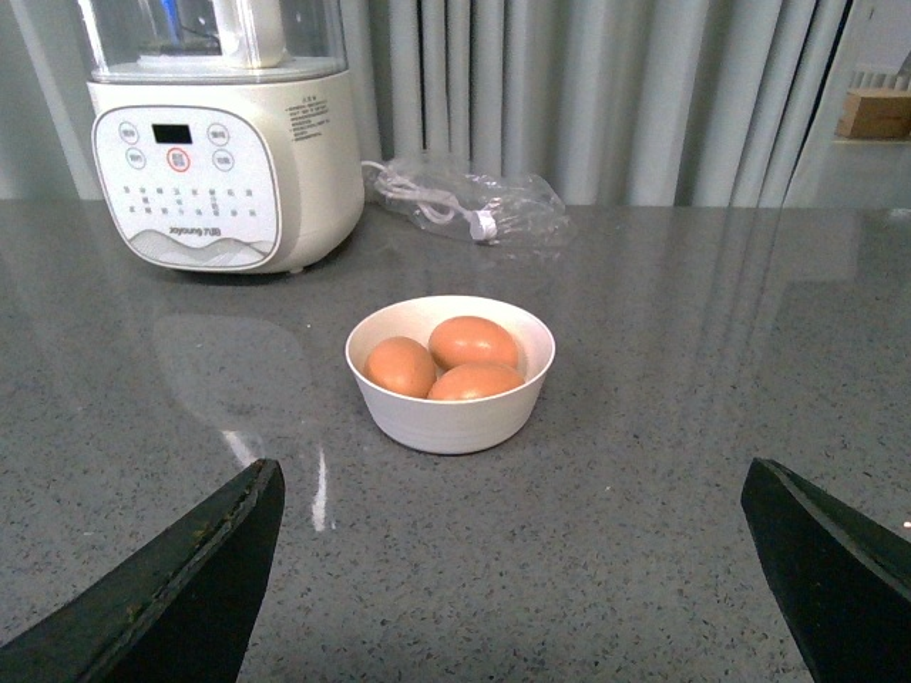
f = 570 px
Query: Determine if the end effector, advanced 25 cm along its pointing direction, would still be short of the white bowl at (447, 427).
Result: nope
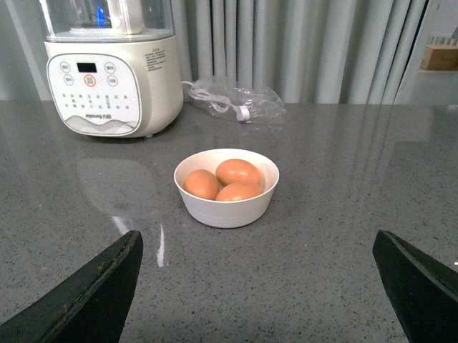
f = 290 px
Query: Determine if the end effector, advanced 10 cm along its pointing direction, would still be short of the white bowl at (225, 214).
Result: yep
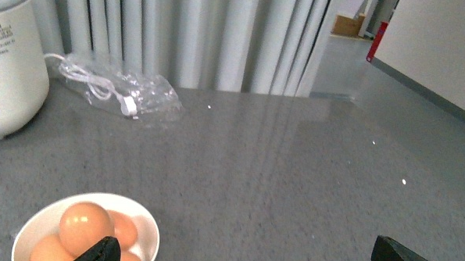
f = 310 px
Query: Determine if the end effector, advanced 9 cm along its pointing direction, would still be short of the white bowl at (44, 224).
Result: yep
